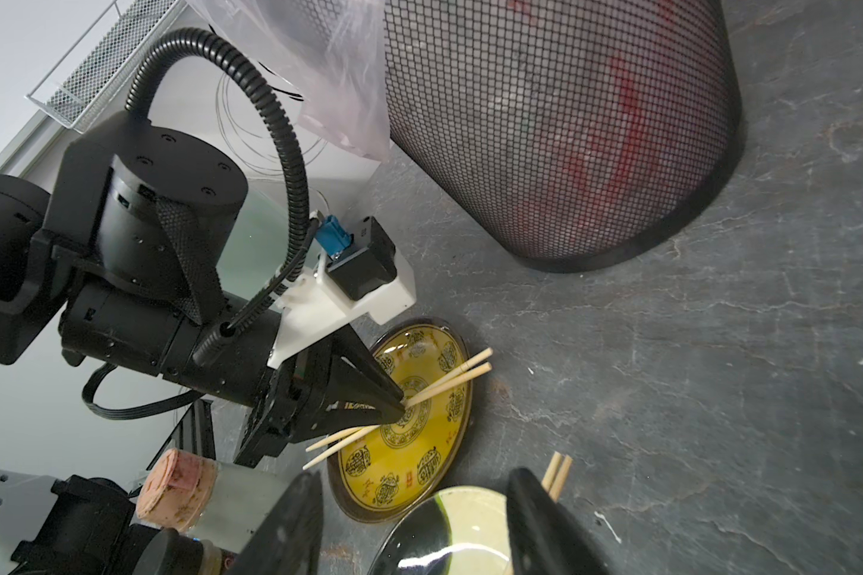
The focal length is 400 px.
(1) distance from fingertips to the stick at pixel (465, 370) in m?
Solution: 0.194
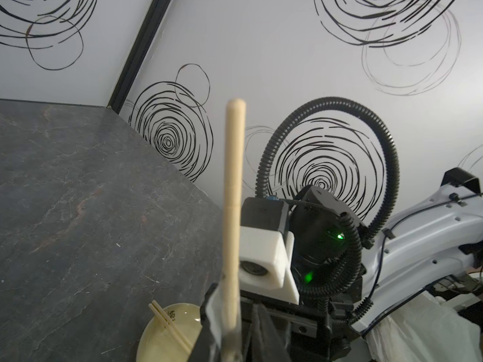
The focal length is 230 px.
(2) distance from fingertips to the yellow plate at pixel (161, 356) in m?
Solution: 0.280
